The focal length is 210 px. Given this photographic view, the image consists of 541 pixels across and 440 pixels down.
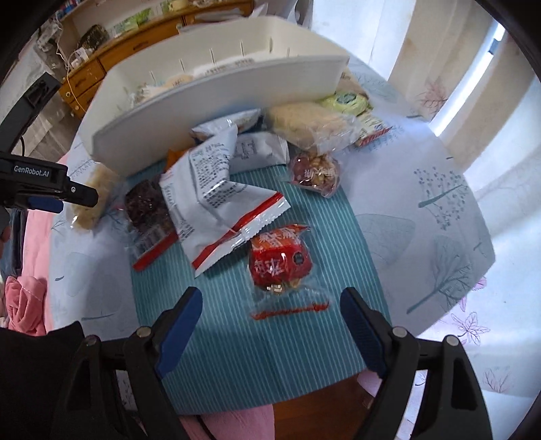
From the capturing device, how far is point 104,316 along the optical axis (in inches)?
5.97

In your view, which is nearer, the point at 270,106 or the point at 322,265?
the point at 322,265

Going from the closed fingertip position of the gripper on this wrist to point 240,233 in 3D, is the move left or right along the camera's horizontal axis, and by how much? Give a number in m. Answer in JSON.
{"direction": "left", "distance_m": 0.023}

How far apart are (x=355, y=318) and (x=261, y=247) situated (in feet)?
0.258

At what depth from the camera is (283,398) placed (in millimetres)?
131

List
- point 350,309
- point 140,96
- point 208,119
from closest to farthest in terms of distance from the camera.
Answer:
point 350,309 < point 208,119 < point 140,96

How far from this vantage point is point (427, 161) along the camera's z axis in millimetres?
202

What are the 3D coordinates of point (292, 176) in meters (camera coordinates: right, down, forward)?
(0.019, -0.049, 0.173)

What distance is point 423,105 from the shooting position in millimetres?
223

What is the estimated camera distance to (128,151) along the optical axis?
0.163 m

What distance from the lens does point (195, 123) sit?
0.176 m

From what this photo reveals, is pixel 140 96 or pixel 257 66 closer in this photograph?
pixel 257 66

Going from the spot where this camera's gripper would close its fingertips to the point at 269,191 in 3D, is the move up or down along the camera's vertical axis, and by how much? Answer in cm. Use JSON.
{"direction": "up", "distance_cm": 6.5}

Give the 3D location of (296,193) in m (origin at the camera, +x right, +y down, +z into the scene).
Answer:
(0.023, -0.036, 0.187)

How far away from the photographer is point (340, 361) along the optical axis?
0.140 m

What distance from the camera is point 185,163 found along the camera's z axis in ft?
0.459

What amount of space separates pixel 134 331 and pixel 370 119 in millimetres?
341

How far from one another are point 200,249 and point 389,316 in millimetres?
168

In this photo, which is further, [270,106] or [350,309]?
[270,106]

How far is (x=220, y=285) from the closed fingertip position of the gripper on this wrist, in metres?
0.055

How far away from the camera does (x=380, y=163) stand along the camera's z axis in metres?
0.198

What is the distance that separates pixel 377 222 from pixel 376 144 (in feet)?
0.342

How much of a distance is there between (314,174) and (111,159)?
0.204 m

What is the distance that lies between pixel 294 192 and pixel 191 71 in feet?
1.059

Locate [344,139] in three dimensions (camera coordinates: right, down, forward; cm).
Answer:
(6.1, -7.7, 15.2)

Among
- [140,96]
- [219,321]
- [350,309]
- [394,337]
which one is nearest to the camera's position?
[394,337]

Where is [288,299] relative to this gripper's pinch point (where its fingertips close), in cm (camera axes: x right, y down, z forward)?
(1.3, 1.6, 2.9)
